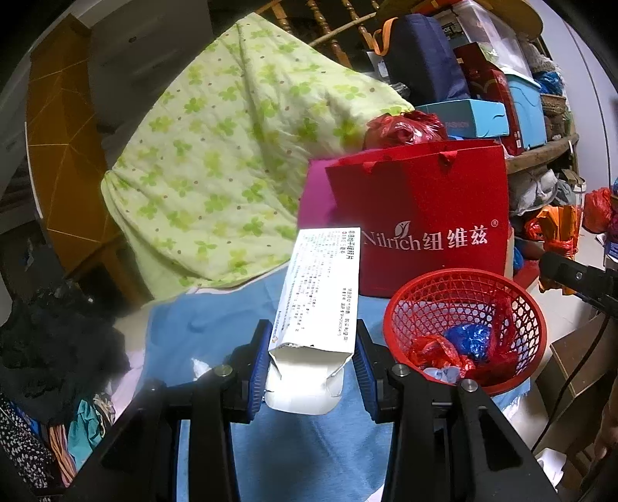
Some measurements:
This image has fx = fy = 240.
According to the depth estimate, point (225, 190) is 107.4 cm from the camera.
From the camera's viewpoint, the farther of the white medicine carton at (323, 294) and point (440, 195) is point (440, 195).
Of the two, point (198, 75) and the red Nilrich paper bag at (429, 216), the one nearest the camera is the red Nilrich paper bag at (429, 216).
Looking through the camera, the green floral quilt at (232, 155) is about 103.1 cm away.
